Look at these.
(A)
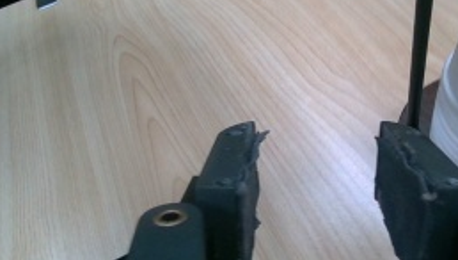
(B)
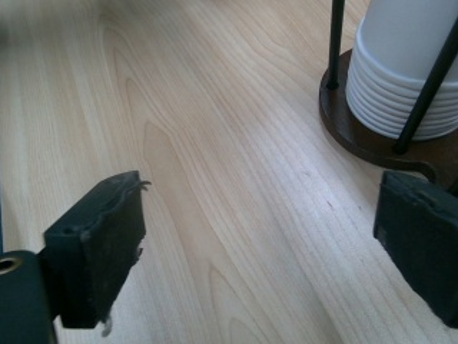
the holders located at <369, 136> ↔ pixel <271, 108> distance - 7.4 cm
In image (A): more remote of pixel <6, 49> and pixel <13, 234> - pixel <6, 49>
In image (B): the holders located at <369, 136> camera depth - 19.2 cm
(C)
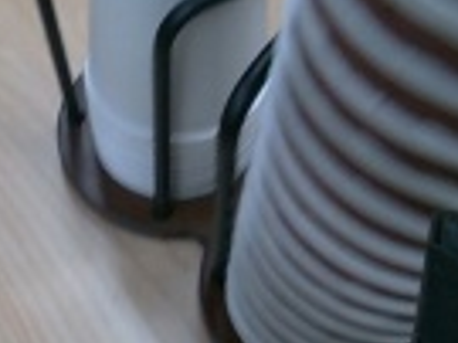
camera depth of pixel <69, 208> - 32.9 cm
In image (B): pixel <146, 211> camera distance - 21.0 cm
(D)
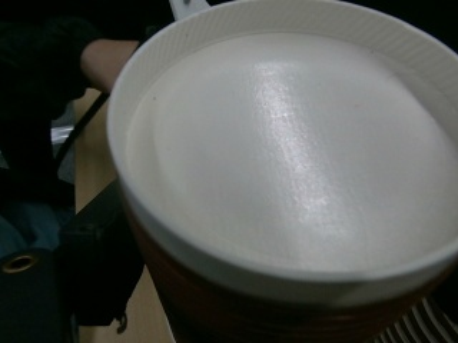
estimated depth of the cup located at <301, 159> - 7.5 cm
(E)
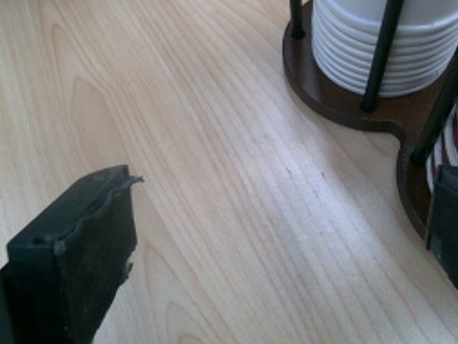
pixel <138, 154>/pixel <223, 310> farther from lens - pixel <138, 154>
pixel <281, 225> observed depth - 19.0 cm
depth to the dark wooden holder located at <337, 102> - 20.5 cm
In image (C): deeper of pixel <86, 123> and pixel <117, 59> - pixel <86, 123>
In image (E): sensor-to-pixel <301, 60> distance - 22.1 cm
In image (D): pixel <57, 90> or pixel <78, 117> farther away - pixel <78, 117>
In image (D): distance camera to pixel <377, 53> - 9.4 cm
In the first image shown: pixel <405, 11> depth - 28.5 cm
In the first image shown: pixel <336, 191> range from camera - 20.8 cm
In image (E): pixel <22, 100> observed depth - 25.6 cm
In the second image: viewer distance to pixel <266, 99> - 23.7 cm
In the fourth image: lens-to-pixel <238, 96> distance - 8.7 cm
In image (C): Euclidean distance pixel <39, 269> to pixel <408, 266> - 18.6 cm
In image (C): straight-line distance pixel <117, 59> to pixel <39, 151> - 9.9 cm
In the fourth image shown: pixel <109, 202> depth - 7.7 cm
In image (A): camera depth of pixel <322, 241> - 19.3 cm
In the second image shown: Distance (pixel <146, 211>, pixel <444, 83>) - 18.4 cm
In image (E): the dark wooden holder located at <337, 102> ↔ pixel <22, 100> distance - 19.6 cm
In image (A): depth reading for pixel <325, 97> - 25.3 cm
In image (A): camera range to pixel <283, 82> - 27.2 cm
